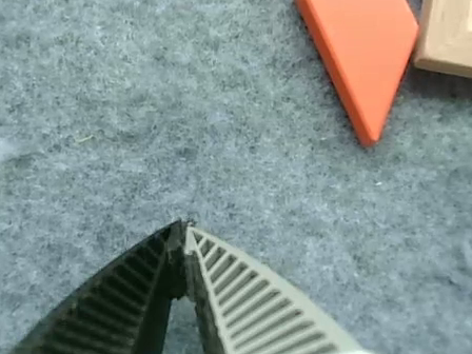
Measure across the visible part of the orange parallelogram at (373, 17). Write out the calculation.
Real span ≈ 2.6 cm
Endpoints: (315, 44), (406, 2)
Apparent span = √((406 − 315)² + (44 − 2)²) = 100 px
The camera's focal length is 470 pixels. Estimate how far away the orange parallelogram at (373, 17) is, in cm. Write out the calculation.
Distance from the camera = focal length × real span ÷ apparent span = 470 × 2.6 ÷ 100 = 12.2 cm
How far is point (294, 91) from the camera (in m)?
0.135
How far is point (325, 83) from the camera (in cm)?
13.5
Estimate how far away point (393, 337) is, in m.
0.126
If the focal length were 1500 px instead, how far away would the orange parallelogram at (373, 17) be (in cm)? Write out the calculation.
Distance from the camera = focal length × real span ÷ apparent span = 1500 × 2.6 ÷ 100 = 39.0 cm
